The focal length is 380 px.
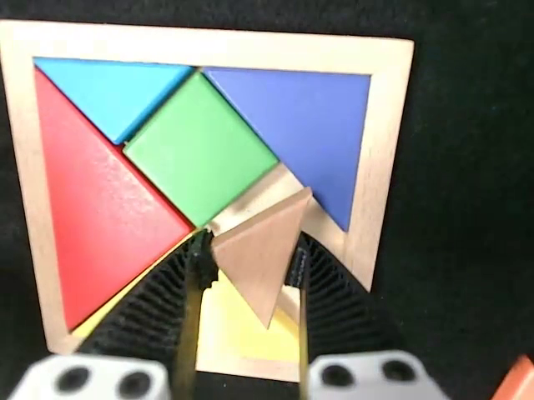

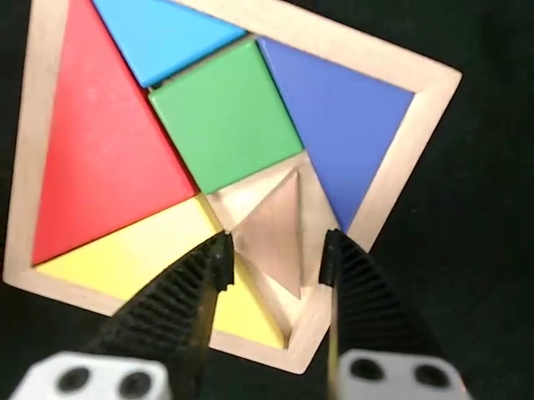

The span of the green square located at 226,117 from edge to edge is 3.6 cm.
